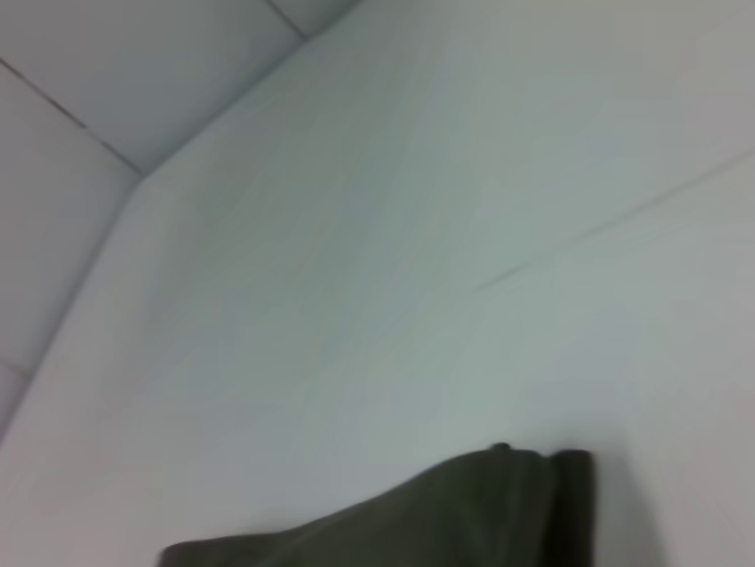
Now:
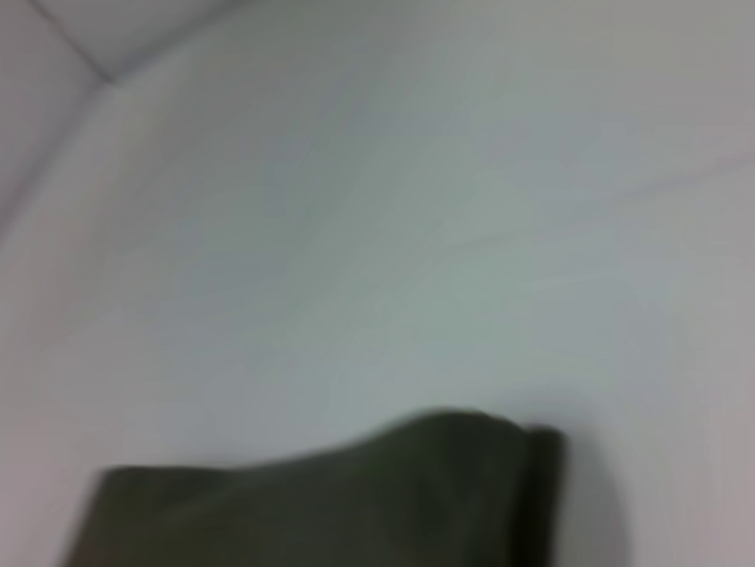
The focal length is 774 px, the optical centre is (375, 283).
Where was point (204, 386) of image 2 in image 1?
[271, 459]
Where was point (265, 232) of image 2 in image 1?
[311, 302]
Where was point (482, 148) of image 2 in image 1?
[503, 193]
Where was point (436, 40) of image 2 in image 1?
[448, 96]
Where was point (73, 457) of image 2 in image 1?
[159, 543]
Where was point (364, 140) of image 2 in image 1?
[392, 201]
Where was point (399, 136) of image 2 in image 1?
[424, 192]
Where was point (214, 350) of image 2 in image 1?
[277, 423]
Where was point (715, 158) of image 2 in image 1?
[725, 172]
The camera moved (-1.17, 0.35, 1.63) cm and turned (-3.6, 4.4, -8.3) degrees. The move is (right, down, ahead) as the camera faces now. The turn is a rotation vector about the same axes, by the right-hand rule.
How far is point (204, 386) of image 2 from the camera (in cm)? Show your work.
Match in image 1: (271, 459)
Lens distortion: small
With the camera's turn undone = (271, 459) rotated by (3.6, -4.4, 8.3) degrees = (190, 390)
Parallax in x = 190 − 204 = -14 px
Pixels from centre = 190 − 375 = -185 px
Depth = (focal length × move right − pixels from centre × move ahead) ÷ parallax = (774 × (-1.17) − (-185) × 1.63) ÷ (-14) = (-905.58 − (-301.55)) ÷ (-14) = -604.03 ÷ (-14) = 43.1 cm
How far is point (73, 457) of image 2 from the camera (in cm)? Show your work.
Match in image 1: (159, 543)
Lens distortion: small
With the camera's turn undone = (159, 543) rotated by (3.6, -4.4, 8.3) degrees = (66, 458)
Parallax in x = 66 − 73 = -7 px, too small to triangulate
Depth by eye ≈ 46.9 cm
